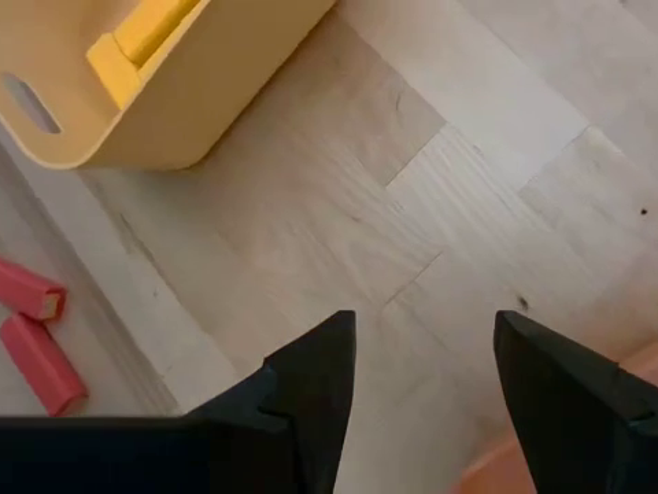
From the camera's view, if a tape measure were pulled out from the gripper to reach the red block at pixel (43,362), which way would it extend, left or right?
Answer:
Left.
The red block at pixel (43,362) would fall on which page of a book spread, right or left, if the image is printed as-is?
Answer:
Left.
